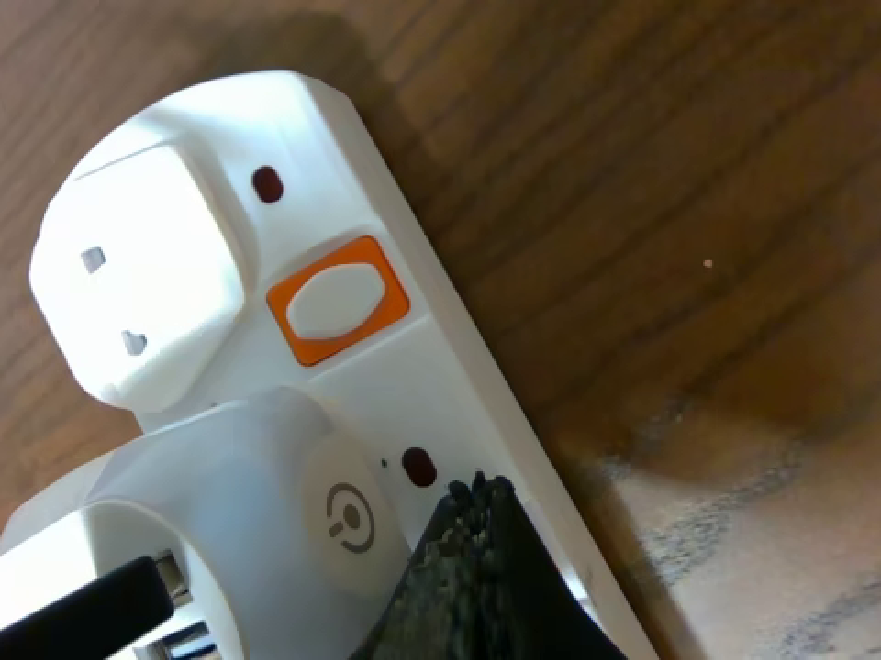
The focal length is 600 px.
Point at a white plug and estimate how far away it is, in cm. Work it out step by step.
Pixel: (138, 292)
Opposite edges: (87, 174), (192, 384)
Span in the image = √((192 − 87)² + (384 − 174)²) = 235 px
Actual span ≈ 4.5 cm
Depth = focal length × actual span / span in the image = 600 × 4.5 / 235 = 11.5 cm
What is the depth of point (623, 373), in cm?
11.1
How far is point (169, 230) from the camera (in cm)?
10.4
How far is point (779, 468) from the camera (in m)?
0.104
